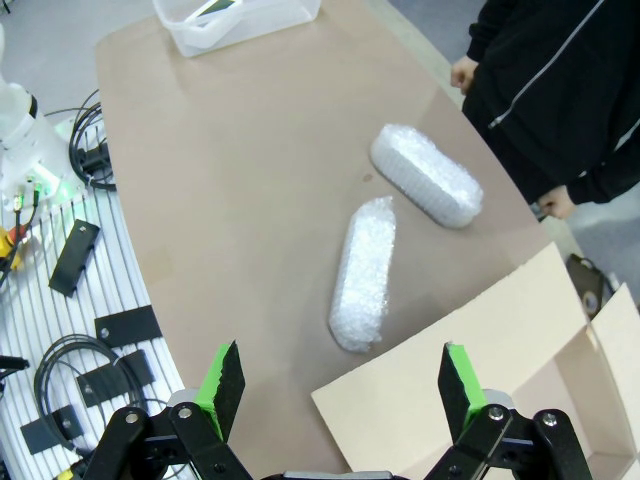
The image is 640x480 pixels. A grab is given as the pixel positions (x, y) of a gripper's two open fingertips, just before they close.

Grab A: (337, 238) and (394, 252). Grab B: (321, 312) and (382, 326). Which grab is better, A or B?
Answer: A

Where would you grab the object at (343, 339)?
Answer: [[332, 262], [392, 274]]

